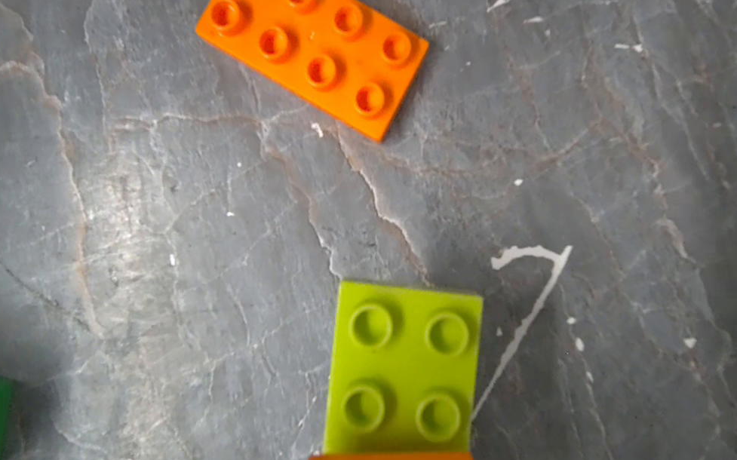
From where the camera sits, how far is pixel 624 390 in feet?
0.50

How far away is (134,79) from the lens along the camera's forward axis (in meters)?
0.16

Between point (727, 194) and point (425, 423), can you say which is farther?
point (727, 194)

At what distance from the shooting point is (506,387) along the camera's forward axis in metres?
0.16

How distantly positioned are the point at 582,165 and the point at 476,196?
0.03 m

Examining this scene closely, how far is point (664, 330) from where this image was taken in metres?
0.15

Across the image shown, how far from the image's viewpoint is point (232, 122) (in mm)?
160

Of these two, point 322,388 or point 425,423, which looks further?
point 322,388

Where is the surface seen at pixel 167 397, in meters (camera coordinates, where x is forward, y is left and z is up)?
(0.163, 0.061, -0.048)

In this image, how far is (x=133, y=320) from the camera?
163 mm

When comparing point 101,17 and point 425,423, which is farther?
point 101,17

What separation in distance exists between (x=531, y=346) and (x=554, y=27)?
0.09 meters

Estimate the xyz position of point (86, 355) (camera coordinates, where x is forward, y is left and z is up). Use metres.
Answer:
(0.164, 0.086, -0.036)

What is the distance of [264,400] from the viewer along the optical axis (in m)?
0.16

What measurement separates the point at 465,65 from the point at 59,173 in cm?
13.0

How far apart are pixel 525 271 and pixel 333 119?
7.4 centimetres

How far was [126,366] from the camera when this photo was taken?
163mm

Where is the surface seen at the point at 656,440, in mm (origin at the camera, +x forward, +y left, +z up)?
(153, -89, -61)

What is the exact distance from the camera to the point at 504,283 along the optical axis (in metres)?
0.15

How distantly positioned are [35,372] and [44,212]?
1.82 inches

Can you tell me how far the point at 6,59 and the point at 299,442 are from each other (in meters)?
0.14
